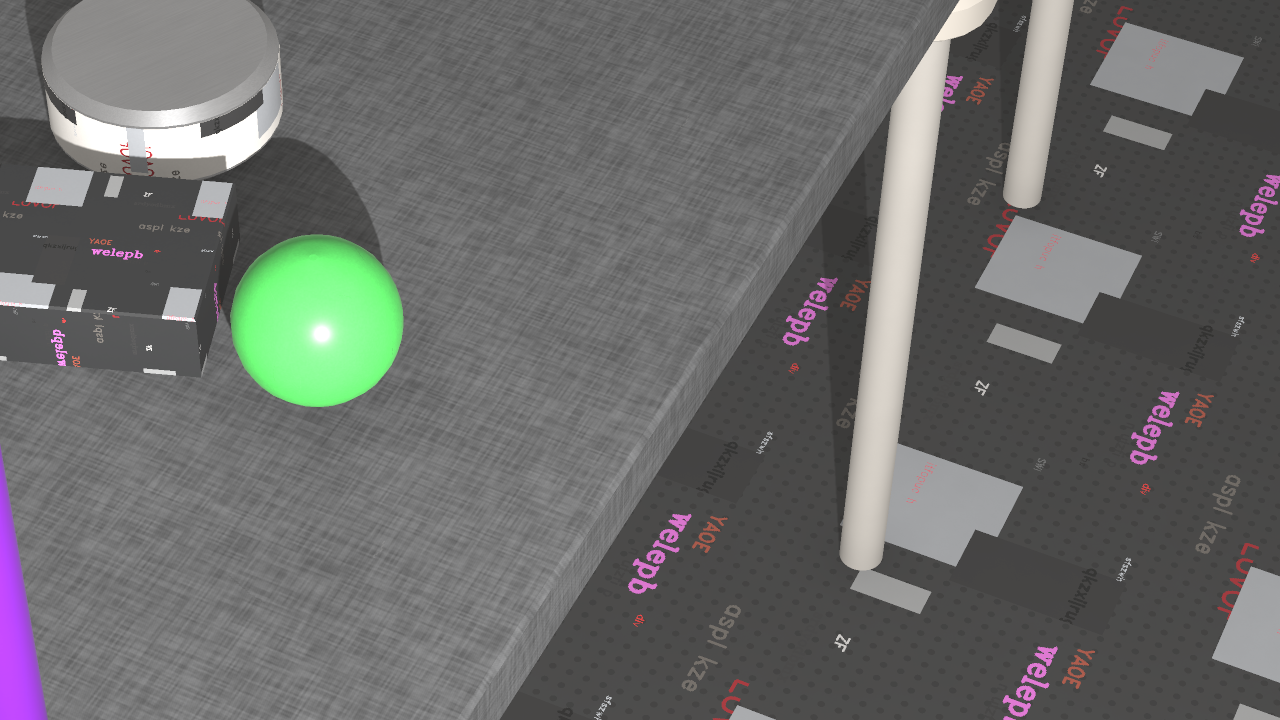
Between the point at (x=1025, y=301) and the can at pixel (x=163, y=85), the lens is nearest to the can at pixel (x=163, y=85).
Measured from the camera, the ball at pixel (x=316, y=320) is 957mm away.
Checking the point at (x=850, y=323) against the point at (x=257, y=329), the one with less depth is the point at (x=257, y=329).
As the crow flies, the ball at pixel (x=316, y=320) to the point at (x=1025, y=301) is 1213mm.
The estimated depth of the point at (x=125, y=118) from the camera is 1048mm.
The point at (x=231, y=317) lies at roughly 978mm from the camera.
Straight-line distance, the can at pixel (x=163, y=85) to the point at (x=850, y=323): 1080mm.
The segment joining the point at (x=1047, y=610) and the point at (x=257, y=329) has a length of 1033mm.
